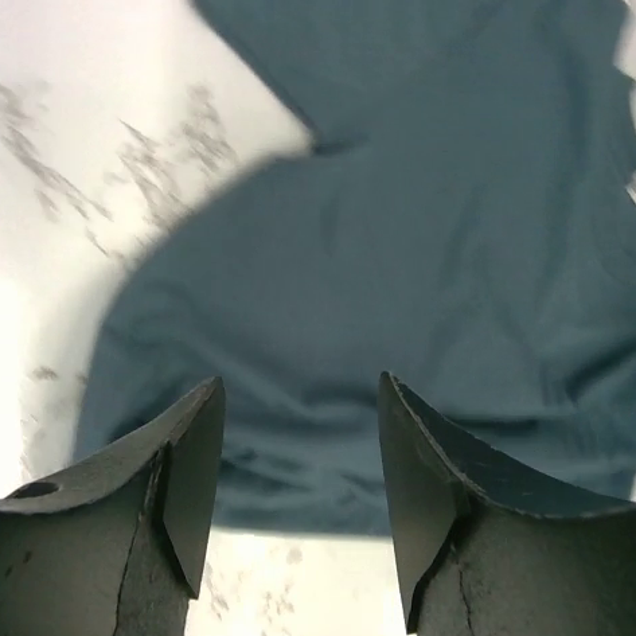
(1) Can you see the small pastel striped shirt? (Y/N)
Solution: N
